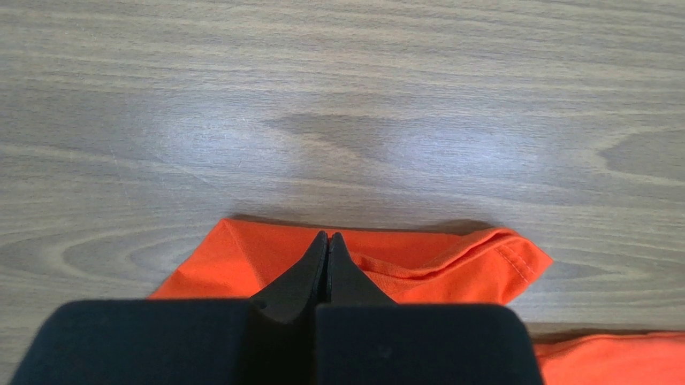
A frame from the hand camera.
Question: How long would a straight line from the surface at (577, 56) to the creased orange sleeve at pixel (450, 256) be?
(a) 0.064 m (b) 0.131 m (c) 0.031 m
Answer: b

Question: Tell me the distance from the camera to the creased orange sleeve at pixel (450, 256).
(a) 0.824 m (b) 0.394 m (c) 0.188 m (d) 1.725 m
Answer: c

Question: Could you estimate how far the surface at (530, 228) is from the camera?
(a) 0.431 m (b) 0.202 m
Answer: b

